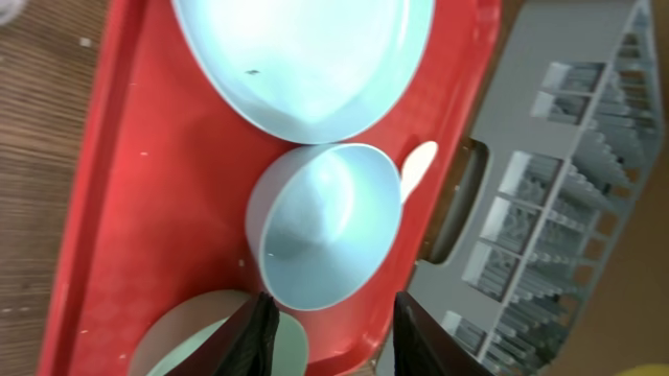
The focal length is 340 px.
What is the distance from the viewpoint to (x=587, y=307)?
2.174 feet

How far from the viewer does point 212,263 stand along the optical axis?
226 millimetres

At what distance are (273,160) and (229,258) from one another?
74 mm

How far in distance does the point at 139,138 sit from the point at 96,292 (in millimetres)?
90

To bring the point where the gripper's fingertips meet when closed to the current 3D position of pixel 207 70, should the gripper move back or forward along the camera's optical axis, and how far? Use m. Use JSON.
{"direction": "forward", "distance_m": 0.075}

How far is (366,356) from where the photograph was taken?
0.369m

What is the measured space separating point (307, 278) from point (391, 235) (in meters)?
0.071

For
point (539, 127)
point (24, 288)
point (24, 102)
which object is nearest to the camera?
point (24, 102)

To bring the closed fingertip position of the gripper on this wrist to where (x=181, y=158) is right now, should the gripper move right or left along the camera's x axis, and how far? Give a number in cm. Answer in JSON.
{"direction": "left", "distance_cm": 8.7}

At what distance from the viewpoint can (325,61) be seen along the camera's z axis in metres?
0.230

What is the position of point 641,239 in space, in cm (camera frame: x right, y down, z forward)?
(57.4, 9.5, 62.9)

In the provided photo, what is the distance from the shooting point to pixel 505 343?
0.523 meters

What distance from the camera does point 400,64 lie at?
0.841 ft

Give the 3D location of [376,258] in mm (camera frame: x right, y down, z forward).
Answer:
(32, 54, 263)

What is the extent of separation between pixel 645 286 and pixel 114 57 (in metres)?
0.847

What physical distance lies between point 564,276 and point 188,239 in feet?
2.428

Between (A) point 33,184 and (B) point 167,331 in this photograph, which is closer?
(A) point 33,184

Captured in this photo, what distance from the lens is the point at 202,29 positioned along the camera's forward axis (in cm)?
17.3

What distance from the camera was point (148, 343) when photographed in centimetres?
19.9

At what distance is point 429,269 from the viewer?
1.313ft

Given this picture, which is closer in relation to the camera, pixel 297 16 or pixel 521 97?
pixel 297 16

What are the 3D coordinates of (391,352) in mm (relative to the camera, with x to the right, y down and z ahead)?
(70, 202, 418)

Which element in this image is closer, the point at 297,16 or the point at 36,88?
the point at 36,88

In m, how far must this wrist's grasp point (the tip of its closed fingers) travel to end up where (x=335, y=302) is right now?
0.156

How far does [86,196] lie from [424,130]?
27.1cm

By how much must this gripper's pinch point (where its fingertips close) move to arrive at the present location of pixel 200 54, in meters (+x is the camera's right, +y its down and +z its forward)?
(-0.066, -0.100, 0.071)

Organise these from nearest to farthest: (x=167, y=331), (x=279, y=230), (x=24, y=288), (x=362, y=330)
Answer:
(x=24, y=288)
(x=167, y=331)
(x=279, y=230)
(x=362, y=330)
